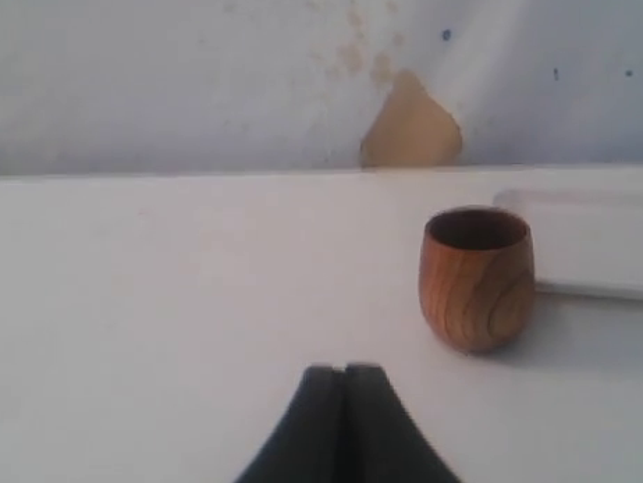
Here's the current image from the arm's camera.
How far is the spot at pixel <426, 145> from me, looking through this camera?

roughly 0.705m

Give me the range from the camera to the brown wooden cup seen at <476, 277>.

roughly 0.398m

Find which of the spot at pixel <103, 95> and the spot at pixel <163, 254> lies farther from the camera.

the spot at pixel <103, 95>

